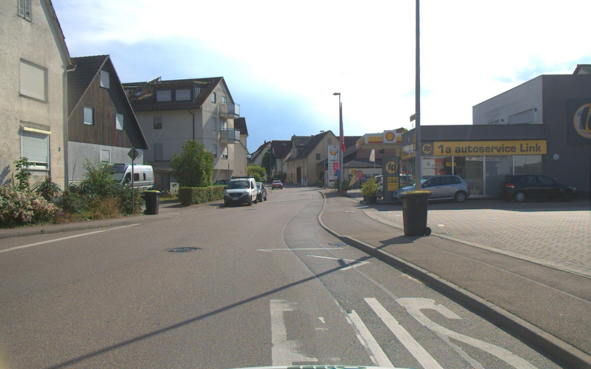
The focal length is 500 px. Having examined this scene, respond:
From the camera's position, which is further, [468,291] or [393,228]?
[393,228]

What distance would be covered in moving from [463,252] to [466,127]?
21.6 m

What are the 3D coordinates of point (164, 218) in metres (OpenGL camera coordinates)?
(-5.85, -1.52, -21.38)

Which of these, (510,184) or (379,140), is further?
(379,140)

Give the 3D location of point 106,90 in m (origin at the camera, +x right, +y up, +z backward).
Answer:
(-14.31, 6.42, -36.72)

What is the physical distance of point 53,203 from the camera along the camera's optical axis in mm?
17081

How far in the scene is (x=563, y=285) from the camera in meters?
6.42

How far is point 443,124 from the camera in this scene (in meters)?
29.4

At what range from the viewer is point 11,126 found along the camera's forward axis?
61.6 ft

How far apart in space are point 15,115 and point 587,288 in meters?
19.7

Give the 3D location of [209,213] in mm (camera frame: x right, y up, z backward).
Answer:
(-4370, -1486, -23848)

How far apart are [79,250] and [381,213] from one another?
41.4ft

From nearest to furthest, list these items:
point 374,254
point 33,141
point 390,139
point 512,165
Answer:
point 374,254 → point 33,141 → point 512,165 → point 390,139

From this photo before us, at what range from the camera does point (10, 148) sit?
61.5 feet

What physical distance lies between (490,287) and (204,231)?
10.3 meters

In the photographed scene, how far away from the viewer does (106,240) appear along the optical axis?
42.3ft

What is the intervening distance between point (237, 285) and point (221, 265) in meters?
1.81

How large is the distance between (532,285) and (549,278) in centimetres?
50

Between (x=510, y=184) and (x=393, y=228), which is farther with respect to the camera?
(x=510, y=184)

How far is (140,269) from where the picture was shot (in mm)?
8564

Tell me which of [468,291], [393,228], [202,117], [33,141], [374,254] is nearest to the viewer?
[468,291]

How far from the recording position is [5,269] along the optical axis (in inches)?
339

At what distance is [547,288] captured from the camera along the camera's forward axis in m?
6.30
